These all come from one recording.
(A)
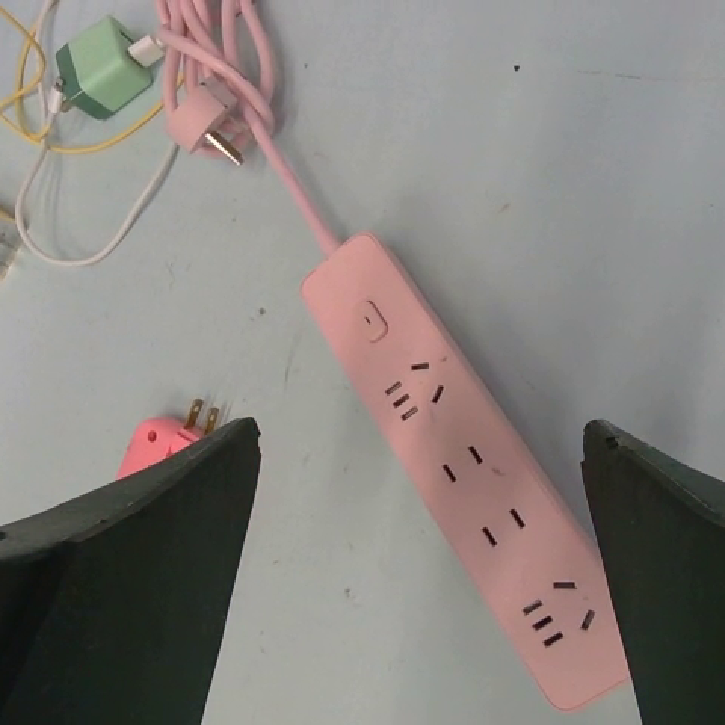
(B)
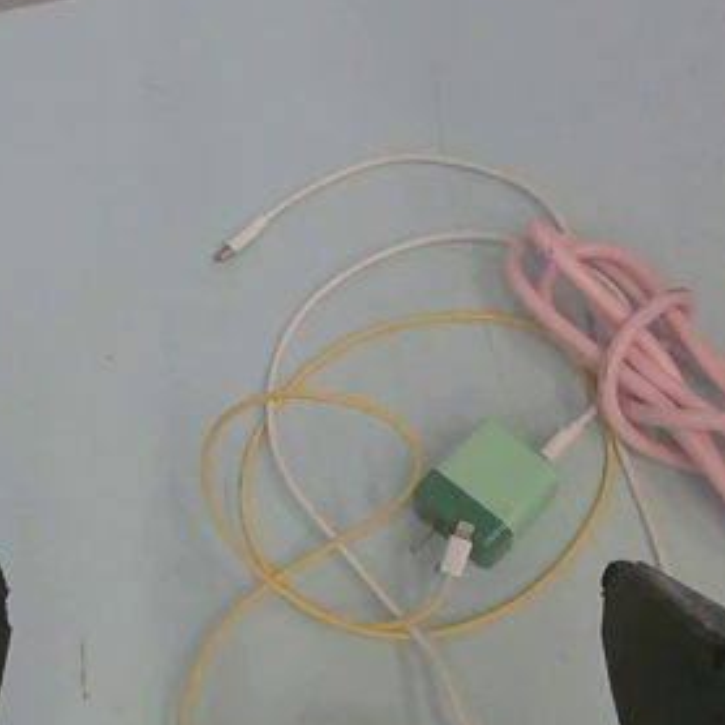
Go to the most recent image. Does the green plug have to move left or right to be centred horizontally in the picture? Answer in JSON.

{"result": "left"}

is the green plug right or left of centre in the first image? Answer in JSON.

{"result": "left"}

